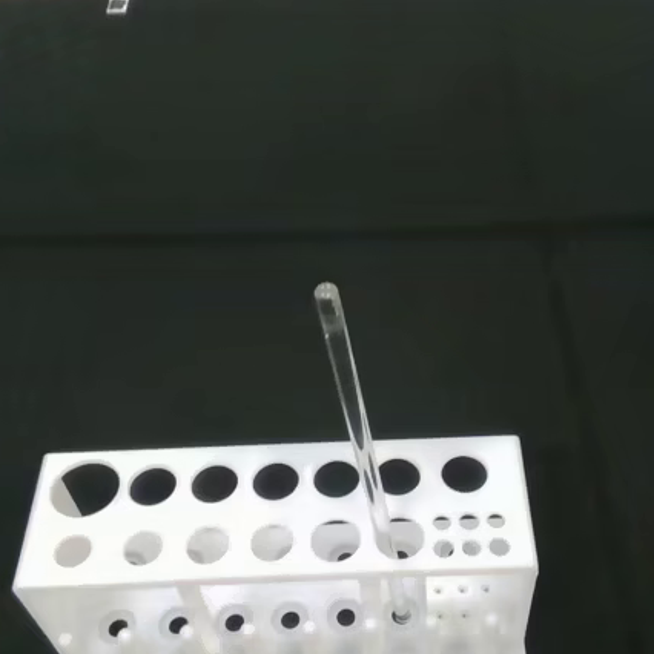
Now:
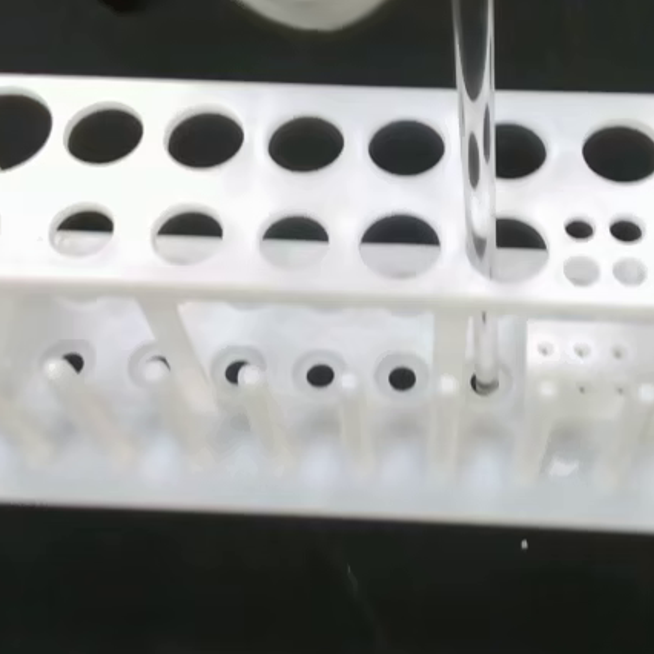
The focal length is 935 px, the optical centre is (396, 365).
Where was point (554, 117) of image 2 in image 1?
[424, 453]
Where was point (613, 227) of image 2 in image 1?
[461, 520]
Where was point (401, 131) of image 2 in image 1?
[333, 468]
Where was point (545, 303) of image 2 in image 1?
[423, 570]
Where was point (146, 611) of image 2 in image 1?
out of view
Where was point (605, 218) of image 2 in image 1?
[456, 515]
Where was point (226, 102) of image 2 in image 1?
[226, 458]
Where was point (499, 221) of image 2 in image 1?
[393, 521]
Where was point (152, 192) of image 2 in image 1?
[184, 519]
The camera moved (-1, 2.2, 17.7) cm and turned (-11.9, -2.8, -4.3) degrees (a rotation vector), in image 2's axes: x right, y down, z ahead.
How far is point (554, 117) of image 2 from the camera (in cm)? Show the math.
In image 1: (424, 453)
Lens distortion: small
With the camera's turn undone = (424, 453) rotated by (11.9, 2.8, 4.3) degrees = (471, 262)
Parallax in y = 262 - 117 = 145 px
Pixels from centre = 262 - 365 = -103 px
Depth = (focal length · move down - pixels from centre · move ahead) / parallax = (935 · 2.2 - (-103) · 17.7) / 145 = (2057 - (-1823.1)) / 145 = 3880.1 / 145 = 26.8 cm
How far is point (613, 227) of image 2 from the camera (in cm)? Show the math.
In image 1: (461, 520)
Lens distortion: small
With the camera's turn undone = (461, 520) rotated by (11.9, 2.8, 4.3) degrees = (502, 331)
Parallax in x = 502 - 613 = -111 px
Pixels from centre = 502 - 396 = 106 px
Depth = (focal length · move right - pixels from centre · move ahead) / parallax = (935 · (-1) - 106 · 17.7) / (-111) = (-935 - 1876.2) / (-111) = -2811.2 / (-111) = 25.3 cm
